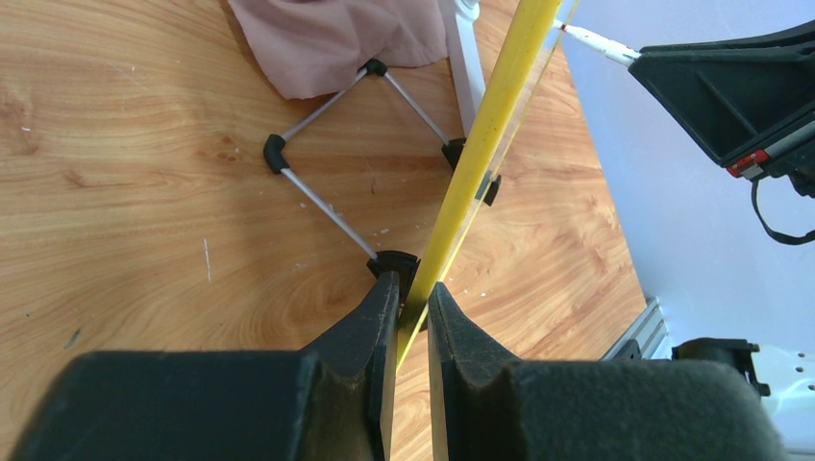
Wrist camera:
Question: Distance between end-effector fingertips and the marker (metres)? No need to be exact.
Answer: about 0.21 m

